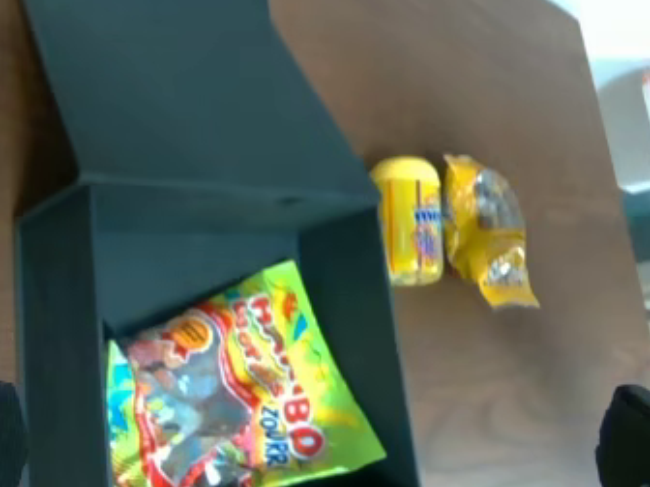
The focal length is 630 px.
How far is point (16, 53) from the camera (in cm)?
34.0
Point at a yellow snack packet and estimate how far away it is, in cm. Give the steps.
Location: (484, 223)
Opposite edges: (471, 159), (497, 307)
Span in pixels = sqrt((497 - 471)^2 + (307 - 159)^2) = 150 px
Real span ≈ 13.6 cm
Distance = focal length * real span / span in pixels = 630 * 13.6 / 150 = 57.1 cm
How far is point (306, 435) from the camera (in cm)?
38.0
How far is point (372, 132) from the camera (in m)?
0.548
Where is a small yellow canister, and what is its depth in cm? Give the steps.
Location: (403, 174)
Opposite edges: (401, 158), (425, 283)
Span in pixels = sqrt((425 - 401)^2 + (283 - 158)^2) = 127 px
Real span ≈ 9.8 cm
Distance = focal length * real span / span in pixels = 630 * 9.8 / 127 = 48.6 cm
